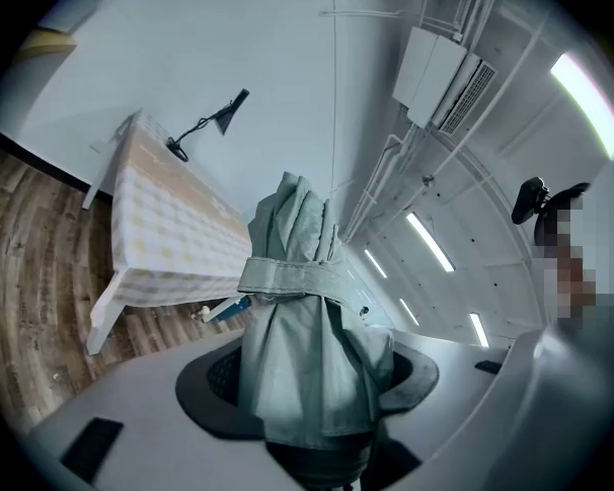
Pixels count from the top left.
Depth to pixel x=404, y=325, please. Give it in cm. 480.5 centimetres
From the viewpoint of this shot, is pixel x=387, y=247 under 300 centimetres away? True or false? False
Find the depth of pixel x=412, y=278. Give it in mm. 4476 millimetres
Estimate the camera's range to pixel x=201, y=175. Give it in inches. 34.2 inches
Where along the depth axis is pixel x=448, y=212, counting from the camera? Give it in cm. 219.2 centimetres
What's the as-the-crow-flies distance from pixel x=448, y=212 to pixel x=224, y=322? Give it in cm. 378.2 centimetres
